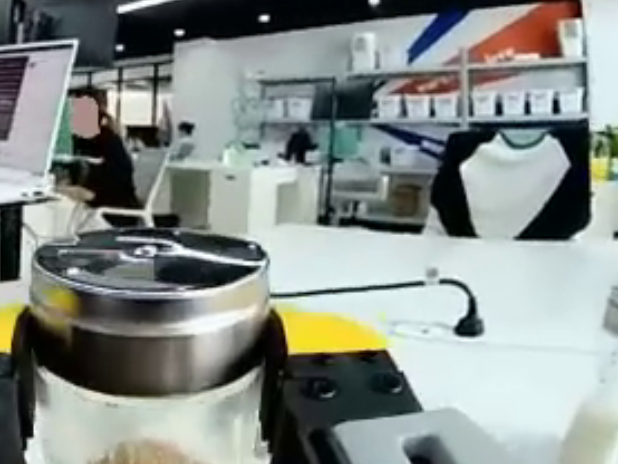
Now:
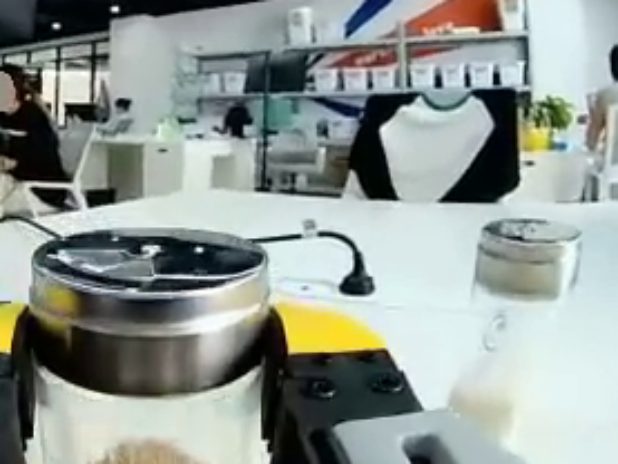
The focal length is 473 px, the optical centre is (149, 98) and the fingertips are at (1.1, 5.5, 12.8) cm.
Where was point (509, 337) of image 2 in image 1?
out of view
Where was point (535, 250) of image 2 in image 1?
out of view
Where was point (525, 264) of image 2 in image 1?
out of view
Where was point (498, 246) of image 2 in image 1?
out of view
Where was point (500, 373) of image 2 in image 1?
[613, 400]
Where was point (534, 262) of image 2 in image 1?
out of view
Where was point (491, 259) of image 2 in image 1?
[617, 310]
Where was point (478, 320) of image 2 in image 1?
[594, 358]
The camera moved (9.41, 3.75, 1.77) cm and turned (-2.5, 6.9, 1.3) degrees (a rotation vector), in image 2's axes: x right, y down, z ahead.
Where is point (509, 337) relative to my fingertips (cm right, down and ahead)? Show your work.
Same point in image 1: out of view, so can't triangulate
Depth by eye ~ 13.5 cm
Right of the camera ~ 15.1 cm
Down from the camera ~ 10.1 cm
Offset = (right, down, depth) - fingertips = (15.1, 10.1, 13.5) - (1.1, 5.5, 12.8) = (14.0, 4.6, 0.7) cm
Between the fingers? no
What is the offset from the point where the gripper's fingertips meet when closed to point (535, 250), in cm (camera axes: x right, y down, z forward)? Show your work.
Same point in image 1: out of view, so can't triangulate
Depth by eye ~ 13.4 cm
Right of the camera ~ 15.4 cm
Down from the camera ~ 6.1 cm
Offset = (right, down, depth) - fingertips = (15.4, 6.1, 13.4) - (1.1, 5.5, 12.8) = (14.3, 0.6, 0.6) cm
Between the fingers? no
